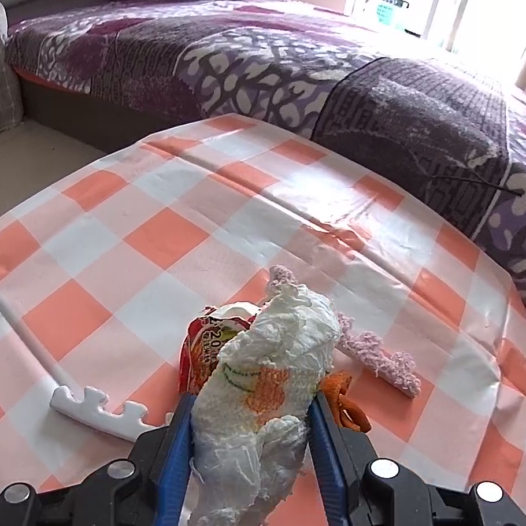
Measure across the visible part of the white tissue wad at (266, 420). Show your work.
Real size ≈ 3.5 cm
Opposite edges: (196, 398), (307, 433)
Apparent size = √((307 − 196)² + (433 − 398)²) = 116 px
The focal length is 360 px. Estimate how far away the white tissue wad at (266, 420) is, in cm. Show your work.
Depth = focal length × real size ÷ apparent size = 360 × 3.5 ÷ 116 = 10.9 cm
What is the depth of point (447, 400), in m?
0.241
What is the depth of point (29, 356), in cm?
22.3
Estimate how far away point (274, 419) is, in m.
0.099
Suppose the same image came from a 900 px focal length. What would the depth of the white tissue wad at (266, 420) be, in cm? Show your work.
Depth = focal length × real size ÷ apparent size = 900 × 3.5 ÷ 116 = 27.2 cm
